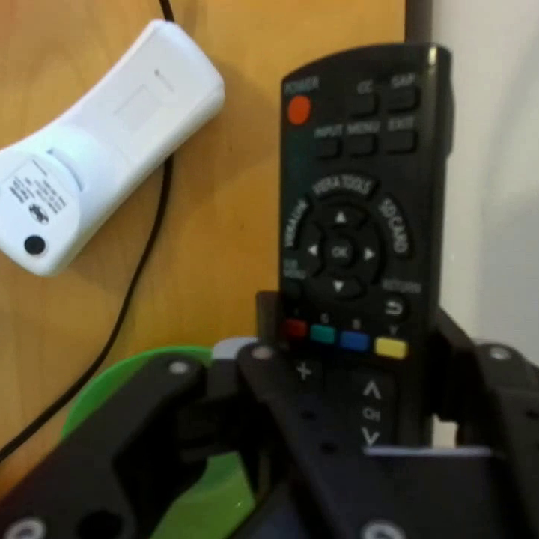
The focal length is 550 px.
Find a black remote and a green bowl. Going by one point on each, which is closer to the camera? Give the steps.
Black remote: at (366, 99), depth: about 13.8 cm
Green bowl: at (209, 510), depth: about 29.3 cm
Depths: 13.8 < 29.3
Closer: black remote
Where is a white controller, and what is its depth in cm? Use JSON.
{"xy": [43, 192], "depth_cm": 25.4}
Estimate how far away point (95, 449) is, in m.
0.093
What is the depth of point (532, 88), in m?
0.305
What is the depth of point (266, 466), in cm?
10.4
